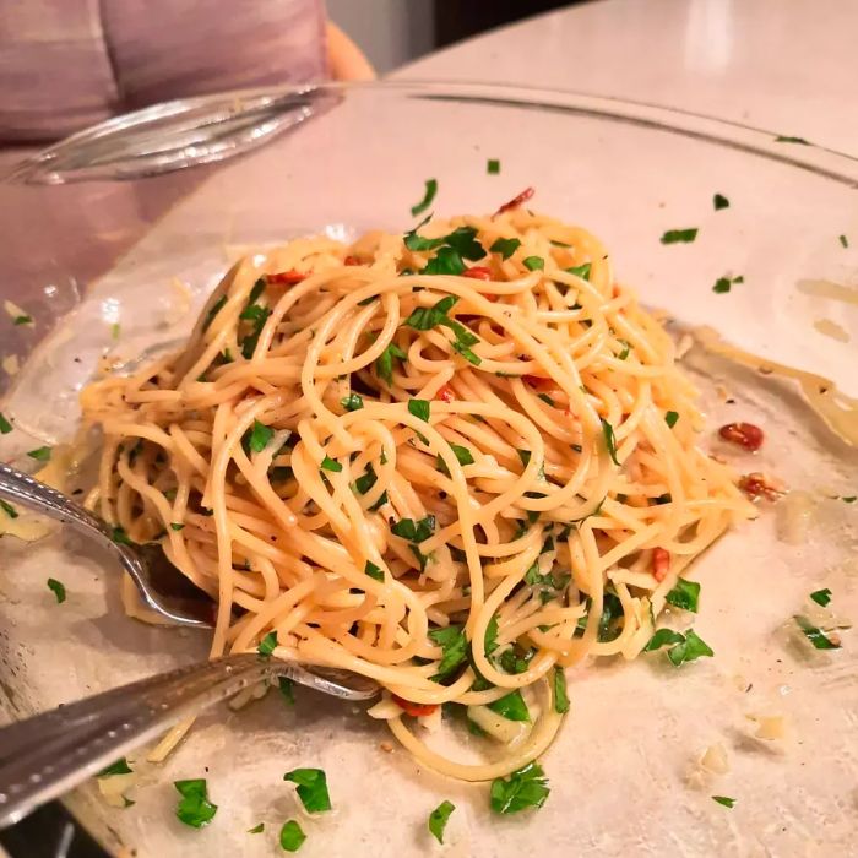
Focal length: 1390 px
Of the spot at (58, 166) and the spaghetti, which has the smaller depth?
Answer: the spaghetti
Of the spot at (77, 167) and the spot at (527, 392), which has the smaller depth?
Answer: the spot at (527, 392)
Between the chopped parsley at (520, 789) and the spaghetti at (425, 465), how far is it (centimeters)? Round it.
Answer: 8 cm
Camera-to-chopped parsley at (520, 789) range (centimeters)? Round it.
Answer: 31 cm
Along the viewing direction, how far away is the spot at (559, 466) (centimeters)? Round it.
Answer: 34 cm
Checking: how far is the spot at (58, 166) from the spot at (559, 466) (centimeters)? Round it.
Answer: 19 cm
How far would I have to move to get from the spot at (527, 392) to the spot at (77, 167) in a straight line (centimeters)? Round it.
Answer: 17 cm
